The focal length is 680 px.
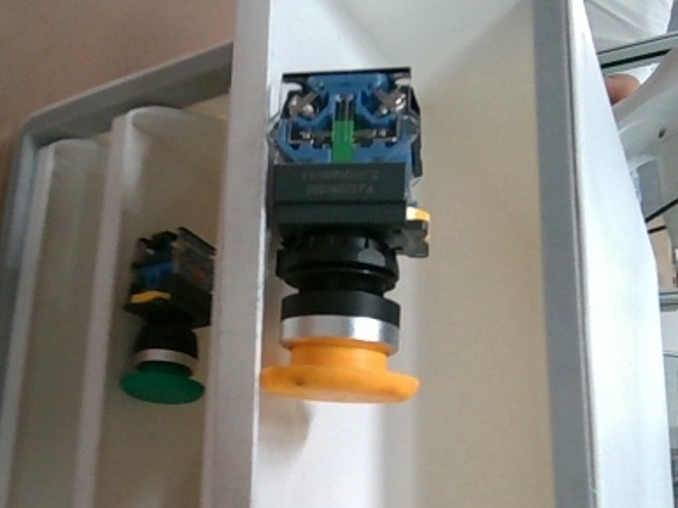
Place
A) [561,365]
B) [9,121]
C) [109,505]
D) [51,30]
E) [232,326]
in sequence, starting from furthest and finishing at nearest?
[51,30] → [9,121] → [109,505] → [561,365] → [232,326]

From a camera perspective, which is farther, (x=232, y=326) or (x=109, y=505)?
(x=109, y=505)

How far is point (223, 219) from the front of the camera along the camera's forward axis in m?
0.17

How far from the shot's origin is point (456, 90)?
0.905 feet

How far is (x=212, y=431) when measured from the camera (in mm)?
151

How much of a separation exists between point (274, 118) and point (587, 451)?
12.6cm

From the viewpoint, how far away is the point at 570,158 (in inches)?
8.95

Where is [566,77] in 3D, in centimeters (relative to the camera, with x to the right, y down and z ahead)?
(7.5, -5.8, 24.0)

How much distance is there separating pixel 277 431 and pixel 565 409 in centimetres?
8.4

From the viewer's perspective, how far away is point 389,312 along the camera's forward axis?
0.550 ft

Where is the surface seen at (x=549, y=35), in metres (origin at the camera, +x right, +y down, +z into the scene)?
(0.072, -0.074, 0.250)

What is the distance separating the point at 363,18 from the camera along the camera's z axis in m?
0.25

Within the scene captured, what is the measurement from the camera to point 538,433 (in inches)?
9.30

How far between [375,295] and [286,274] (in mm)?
23

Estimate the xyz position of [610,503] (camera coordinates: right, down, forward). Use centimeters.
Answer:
(7.9, 7.3, 19.9)

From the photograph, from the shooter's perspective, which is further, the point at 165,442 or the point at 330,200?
the point at 165,442

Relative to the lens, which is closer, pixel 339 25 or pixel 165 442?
pixel 339 25

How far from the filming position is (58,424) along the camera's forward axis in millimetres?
324

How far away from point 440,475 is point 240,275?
0.13m

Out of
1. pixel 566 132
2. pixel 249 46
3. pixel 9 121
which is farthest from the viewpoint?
pixel 9 121

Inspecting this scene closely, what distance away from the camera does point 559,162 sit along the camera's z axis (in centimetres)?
22.9

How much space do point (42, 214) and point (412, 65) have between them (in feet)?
0.69

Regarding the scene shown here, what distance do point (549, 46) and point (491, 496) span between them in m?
0.16
